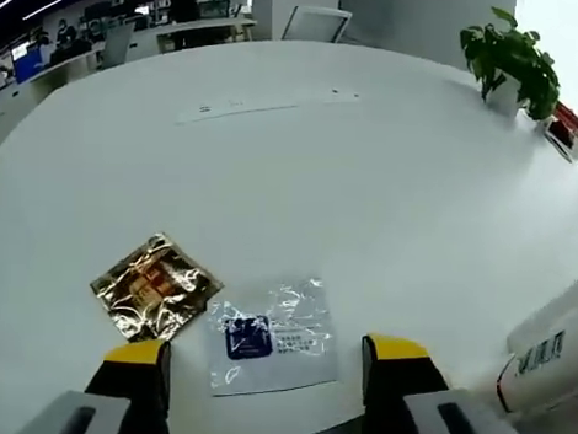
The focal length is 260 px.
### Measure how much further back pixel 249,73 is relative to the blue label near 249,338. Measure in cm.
~30.8 centimeters

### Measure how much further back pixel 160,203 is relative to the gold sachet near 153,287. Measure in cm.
~4.9 centimeters

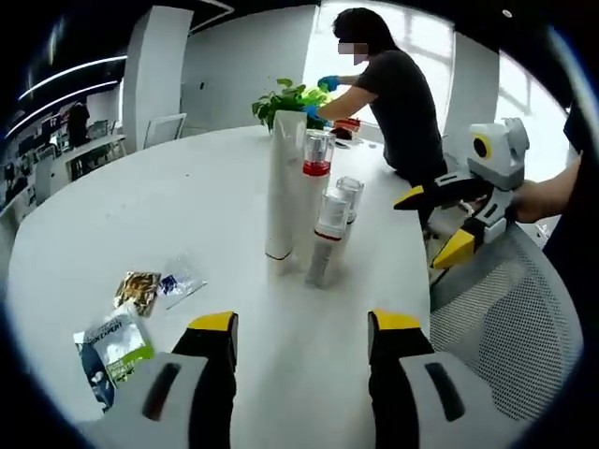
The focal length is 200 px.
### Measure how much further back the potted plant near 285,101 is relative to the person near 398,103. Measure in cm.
~23.0 centimeters

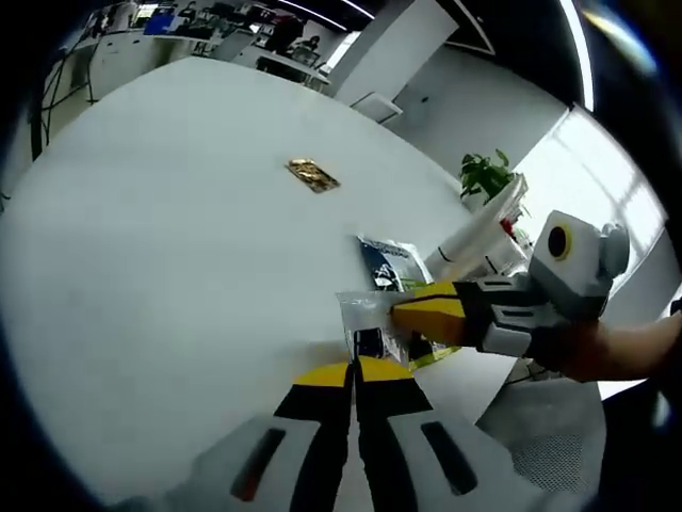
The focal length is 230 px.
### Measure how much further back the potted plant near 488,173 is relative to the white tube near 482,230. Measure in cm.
~57.8 centimeters

